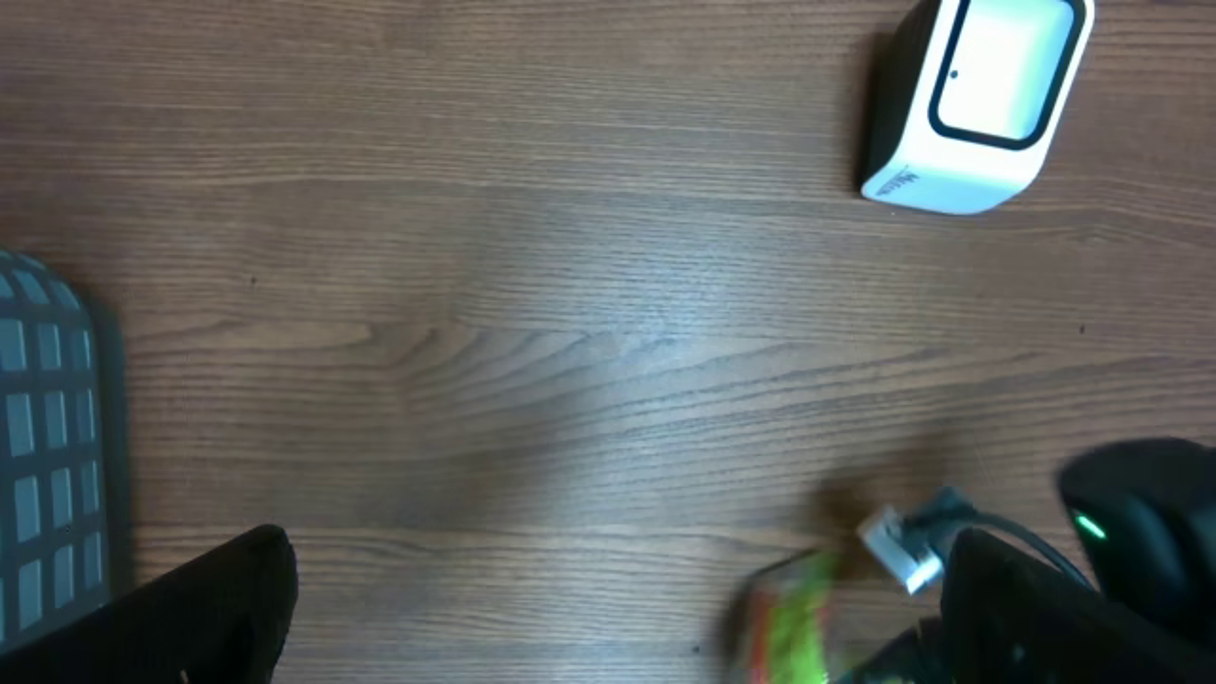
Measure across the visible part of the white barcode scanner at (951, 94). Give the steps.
Actual size ≈ 10.7 cm
Opposite edges: (875, 80), (1058, 114)
Apparent size = √((1058 − 875)² + (114 − 80)²) = 186 px
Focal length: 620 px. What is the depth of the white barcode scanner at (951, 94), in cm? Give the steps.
Depth = focal length × actual size / apparent size = 620 × 10.7 / 186 = 35.7 cm
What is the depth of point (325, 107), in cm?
37.5
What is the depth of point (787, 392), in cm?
40.2
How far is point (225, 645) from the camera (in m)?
0.076
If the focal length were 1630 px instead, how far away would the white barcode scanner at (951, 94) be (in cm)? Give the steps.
Depth = focal length × actual size / apparent size = 1630 × 10.7 / 186 = 93.8 cm
